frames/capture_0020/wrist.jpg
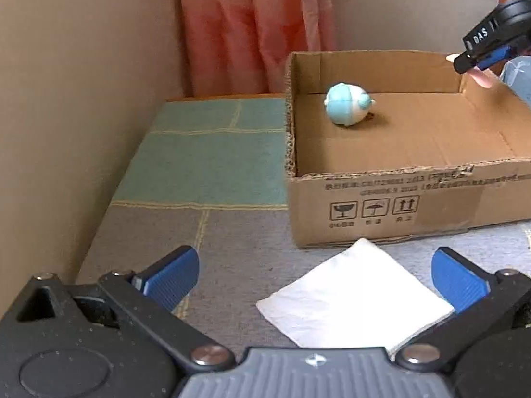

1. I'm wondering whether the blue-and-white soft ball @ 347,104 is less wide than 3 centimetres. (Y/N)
N
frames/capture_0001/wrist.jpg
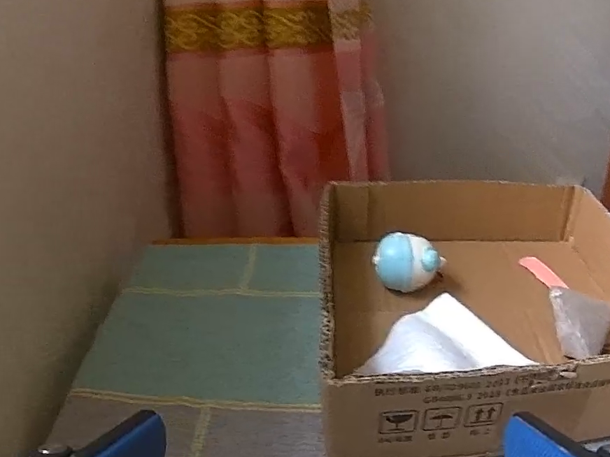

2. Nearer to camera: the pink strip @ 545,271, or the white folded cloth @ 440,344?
white folded cloth
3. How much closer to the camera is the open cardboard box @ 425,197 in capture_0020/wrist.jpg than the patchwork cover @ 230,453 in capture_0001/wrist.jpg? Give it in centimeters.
4.6
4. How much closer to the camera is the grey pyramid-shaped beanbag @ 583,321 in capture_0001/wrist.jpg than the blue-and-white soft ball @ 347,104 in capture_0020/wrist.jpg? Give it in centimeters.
5.2
